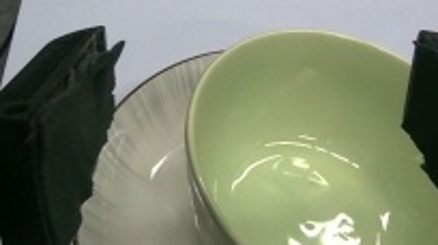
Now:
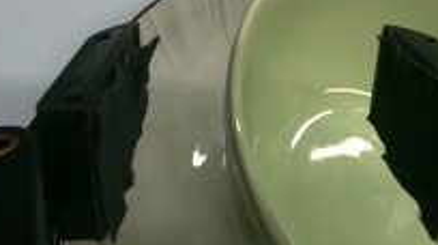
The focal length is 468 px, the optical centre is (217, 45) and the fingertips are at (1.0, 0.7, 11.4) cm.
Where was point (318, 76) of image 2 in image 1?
[265, 130]
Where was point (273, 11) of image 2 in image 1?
[230, 66]
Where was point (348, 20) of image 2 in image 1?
[293, 81]
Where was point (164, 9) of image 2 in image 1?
[148, 89]
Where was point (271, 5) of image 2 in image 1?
[229, 62]
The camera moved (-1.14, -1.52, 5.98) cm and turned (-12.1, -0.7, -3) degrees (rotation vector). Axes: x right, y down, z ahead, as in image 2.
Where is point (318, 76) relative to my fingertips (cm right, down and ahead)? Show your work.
Match in image 1: (265, 130)
Lens distortion: small
Corrected for the turn = (265, 130) rotated by (12.1, 0.7, 3) degrees = (268, 33)
Disparity in x = 268 - 318 = -50 px
Pixels from centre = 268 - 217 = 51 px
Depth = (focal length * move right - pixels from centre * move ahead) / disparity = (468 * (-1.14) - 51 * 5.98) / (-50) = (-533.52 - 304.98) / (-50) = -838.5 / (-50) = 16.8 cm
Right of the camera = (x - centre x) * depth / focal length = (318 - 217) * 16.8 / 468 = 3.6 cm
Down from the camera = (y - centre y) * depth / focal length = (76 - 45) * 16.8 / 468 = 1.1 cm
From the fingertips = (right, down, depth) - fingertips = (3.6, 1.1, 16.8) - (1.0, 0.7, 11.4) = (2.6, 0.4, 5.4) cm
Would the fingertips close on that exact spot? no
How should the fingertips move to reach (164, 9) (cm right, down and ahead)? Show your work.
Match in image 1: (148, 89)
Lens distortion: small
Corrected for the turn = (148, 89) rotated by (12.1, 0.7, 3) degrees = (154, -14)
Disparity in y = -14 - 9 = -23 px
Pixels from centre = -14 - 45 = -59 px
Depth = (focal length * move down - pixels from centre * move ahead) / disparity = (468 * (-1.52) - (-59) * 5.98) / (-23) = (-711.36 - (-352.82)) / (-23) = -358.54 / (-23) = 15.6 cm
Right of the camera = (x - centre x) * depth / focal length = (164 - 217) * 15.6 / 468 = -1.8 cm
Down from the camera = (y - centre y) * depth / focal length = (9 - 45) * 15.6 / 468 = -1.2 cm
From the fingertips = (right, down, depth) - fingertips = (-1.8, -1.2, 15.6) - (1.0, 0.7, 11.4) = (-2.8, -1.9, 4.2) cm
Would the fingertips close on that exact spot? no
